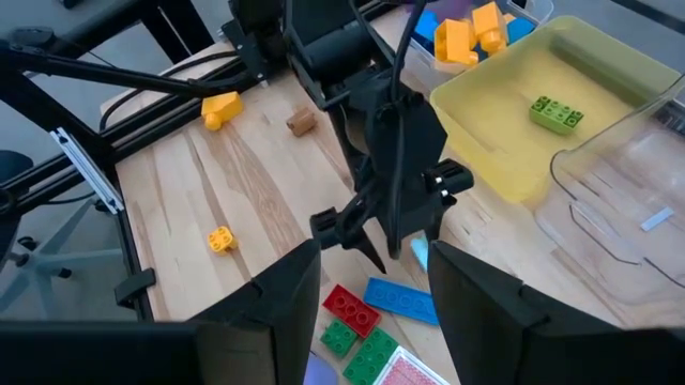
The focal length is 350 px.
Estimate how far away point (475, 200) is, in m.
0.465
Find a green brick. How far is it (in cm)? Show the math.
Pixel: (550, 113)
Opposite edges: (532, 105), (575, 126)
Apparent size = sqrt((575 - 532)^2 + (126 - 105)^2) = 48 px
Physical size ≈ 6.2 cm
Distance from the camera = focal length * physical size / apparent size = 350 * 6.2 / 48 = 45.2 cm
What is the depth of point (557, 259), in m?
0.410
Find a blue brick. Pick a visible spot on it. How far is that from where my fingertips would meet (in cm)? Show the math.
Where the fingertips would meet: pixel (376, 252), depth ≈ 10.9 cm
Blue brick: pixel (405, 301), depth ≈ 40.8 cm
Ahead = object depth - fingertip depth = 40.8 - 10.9 = 29.9 cm
Right of the fingertips ≈ 6.3 cm
Down from the fingertips ≈ 10.8 cm
Straight-line distance = sqrt(ahead^2 + right^2 + down^2) = sqrt(29.9^2 + 6.3^2 + 10.8^2) = 32.4 cm
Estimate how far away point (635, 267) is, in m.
0.389
